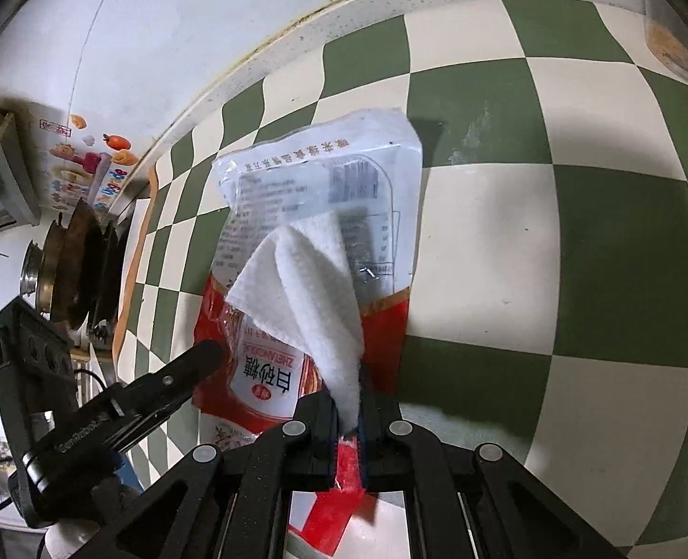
I'd like to know the distance between the spot at (201,97) and the spot at (573,408). Use a full sentence. The 3D distance between the spot at (201,97) and the spot at (573,408) comes to 42.9 cm.
Looking at this photo, what's the depth of the spot at (175,473)? Use a full sentence. The image puts the spot at (175,473) at a depth of 5.0 cm.
Estimate how far the spot at (424,259) lies from the spot at (415,379) in the physical scene. Use a full sentence. Taking depth into account, the spot at (415,379) and the spot at (424,259) are 4.9 cm apart.
Tell me the distance from the viewpoint to the spot at (201,97). Use a full sentence. The depth of the spot at (201,97) is 28.0 cm.
Please report the distance between the lens and the spot at (148,439). Use a full sentence. Looking through the camera, the spot at (148,439) is about 27.5 cm away.
Order the spot at (424,259) and the spot at (573,408) by distance to the camera: which is closest? Use a full sentence. Between the spot at (573,408) and the spot at (424,259), the nearer to the camera turns out to be the spot at (573,408).
